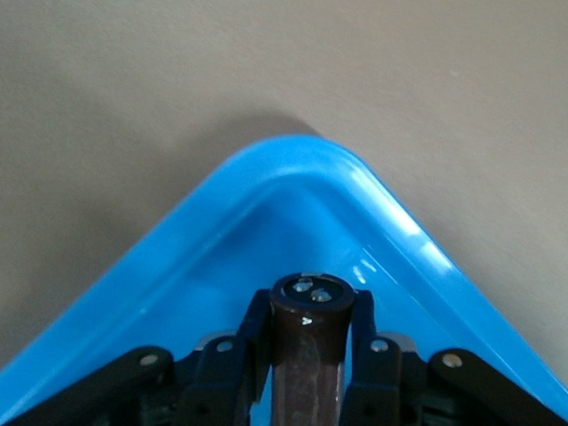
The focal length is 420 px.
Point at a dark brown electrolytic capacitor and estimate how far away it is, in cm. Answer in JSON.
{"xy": [311, 304], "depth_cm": 13.5}
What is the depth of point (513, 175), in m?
0.201
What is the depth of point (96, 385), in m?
0.099
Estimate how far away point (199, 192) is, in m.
0.141
